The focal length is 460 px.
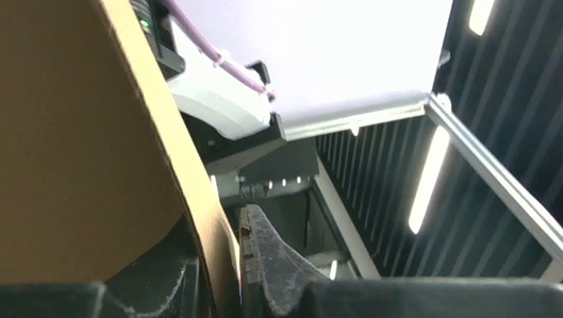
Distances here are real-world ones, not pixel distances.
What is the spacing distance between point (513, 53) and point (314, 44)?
193.5 centimetres

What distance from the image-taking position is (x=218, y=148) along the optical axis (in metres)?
0.497

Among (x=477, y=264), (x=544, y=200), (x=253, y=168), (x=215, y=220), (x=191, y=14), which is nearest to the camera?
(x=215, y=220)

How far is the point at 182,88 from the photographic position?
0.352 metres

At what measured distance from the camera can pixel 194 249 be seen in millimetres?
96

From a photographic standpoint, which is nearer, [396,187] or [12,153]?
[12,153]

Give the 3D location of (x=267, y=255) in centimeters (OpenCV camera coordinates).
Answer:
(-0.3, 1.9, 9.3)

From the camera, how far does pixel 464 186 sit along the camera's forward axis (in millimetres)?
3145

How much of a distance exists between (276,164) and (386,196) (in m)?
3.208

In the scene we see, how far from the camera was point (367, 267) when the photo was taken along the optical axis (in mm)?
4426

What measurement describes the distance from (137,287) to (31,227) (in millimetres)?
81

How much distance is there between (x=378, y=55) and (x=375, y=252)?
361.1 cm

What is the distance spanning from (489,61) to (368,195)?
77.36 inches

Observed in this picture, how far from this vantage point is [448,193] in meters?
3.327

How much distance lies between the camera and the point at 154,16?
0.992 feet

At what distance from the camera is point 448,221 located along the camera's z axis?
341.1 centimetres

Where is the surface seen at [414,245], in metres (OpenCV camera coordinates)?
(1.080, 0.706, 3.930)

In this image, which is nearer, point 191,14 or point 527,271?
point 191,14

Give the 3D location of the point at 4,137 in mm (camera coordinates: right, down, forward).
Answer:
(-86, -7, 133)

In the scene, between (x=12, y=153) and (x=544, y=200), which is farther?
(x=544, y=200)

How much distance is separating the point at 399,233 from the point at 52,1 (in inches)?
166.92

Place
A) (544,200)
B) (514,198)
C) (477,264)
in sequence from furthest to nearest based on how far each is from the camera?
(477,264) → (544,200) → (514,198)

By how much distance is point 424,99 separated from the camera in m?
1.112
